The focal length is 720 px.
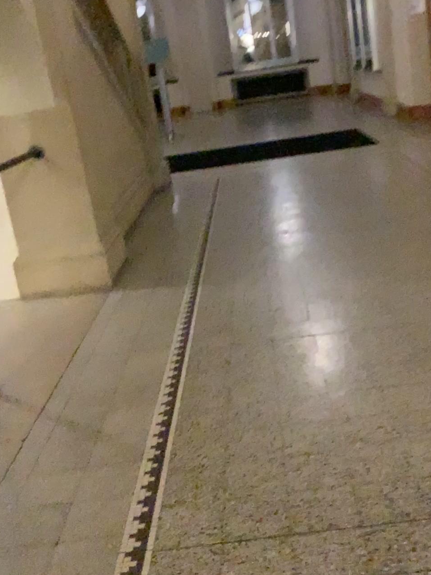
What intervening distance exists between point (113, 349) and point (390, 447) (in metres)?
1.63

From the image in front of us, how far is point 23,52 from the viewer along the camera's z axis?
13.7 feet

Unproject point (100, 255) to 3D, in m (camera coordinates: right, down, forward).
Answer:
(-0.74, -0.21, 4.64)

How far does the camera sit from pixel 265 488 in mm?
2311

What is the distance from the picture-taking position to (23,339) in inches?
155

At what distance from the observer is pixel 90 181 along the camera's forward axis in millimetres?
4540

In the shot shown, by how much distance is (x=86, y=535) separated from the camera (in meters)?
2.23

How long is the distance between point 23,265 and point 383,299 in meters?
2.34

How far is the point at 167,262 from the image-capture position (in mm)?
4903

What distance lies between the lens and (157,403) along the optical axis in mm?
2980

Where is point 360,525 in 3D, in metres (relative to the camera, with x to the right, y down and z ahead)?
(0.41, 0.67, 2.06)

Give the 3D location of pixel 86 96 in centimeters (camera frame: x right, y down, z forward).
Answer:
(-88, -131, 486)

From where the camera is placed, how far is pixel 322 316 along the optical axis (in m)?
3.59

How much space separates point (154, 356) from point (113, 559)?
1415 mm

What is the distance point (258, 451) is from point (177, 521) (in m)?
0.42

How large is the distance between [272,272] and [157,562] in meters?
2.49

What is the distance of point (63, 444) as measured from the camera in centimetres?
278
